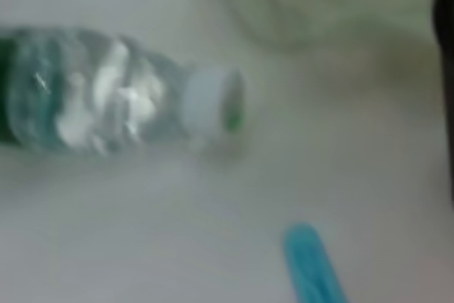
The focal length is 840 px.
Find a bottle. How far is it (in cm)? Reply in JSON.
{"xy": [35, 90], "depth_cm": 36.9}
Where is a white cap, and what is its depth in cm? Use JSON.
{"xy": [211, 115], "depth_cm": 34.6}
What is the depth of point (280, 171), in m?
0.363
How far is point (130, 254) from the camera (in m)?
0.360
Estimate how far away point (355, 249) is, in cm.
32.9
